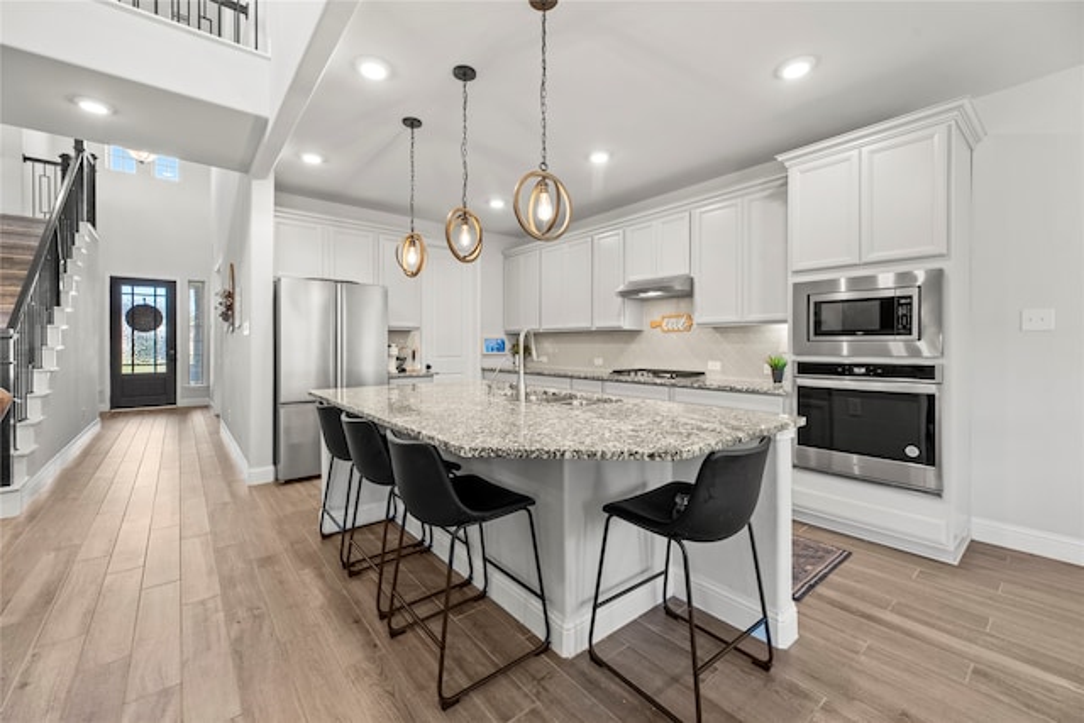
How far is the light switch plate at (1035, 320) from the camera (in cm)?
274.0
